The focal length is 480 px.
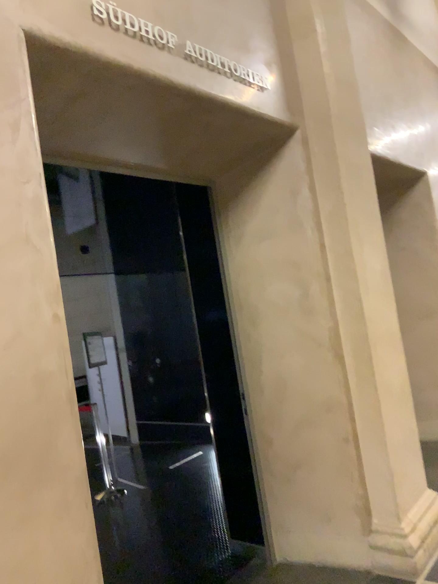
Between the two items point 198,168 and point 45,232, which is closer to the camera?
point 45,232

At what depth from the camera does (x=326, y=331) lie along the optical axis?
118 inches

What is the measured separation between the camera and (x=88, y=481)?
159cm

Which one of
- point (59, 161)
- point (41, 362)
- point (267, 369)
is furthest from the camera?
point (267, 369)

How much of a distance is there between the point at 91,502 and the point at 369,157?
327 centimetres

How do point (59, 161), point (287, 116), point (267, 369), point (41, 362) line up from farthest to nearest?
point (267, 369) > point (287, 116) > point (59, 161) > point (41, 362)

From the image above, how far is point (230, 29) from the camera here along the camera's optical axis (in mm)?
2607

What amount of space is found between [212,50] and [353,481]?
2.57 metres

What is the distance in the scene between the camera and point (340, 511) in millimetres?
2967

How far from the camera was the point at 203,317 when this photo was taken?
3.39 meters

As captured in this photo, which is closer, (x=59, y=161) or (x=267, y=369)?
(x=59, y=161)

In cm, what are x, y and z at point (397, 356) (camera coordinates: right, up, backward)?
(118, -46, -319)

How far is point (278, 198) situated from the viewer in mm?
3086

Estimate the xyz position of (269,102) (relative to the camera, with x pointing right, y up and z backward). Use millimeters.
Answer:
(295, 1054, -2789)

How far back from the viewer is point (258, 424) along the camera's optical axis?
318cm

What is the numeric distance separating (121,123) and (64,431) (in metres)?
1.42

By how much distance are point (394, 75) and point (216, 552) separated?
4308 mm

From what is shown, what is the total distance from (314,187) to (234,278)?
2.56 feet

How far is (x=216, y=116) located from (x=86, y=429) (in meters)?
1.68

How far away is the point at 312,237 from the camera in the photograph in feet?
9.90

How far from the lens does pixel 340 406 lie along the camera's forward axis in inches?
116

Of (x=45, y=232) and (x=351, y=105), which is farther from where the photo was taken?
(x=351, y=105)

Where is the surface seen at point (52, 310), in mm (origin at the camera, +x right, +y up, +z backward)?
(-526, -78, -1537)
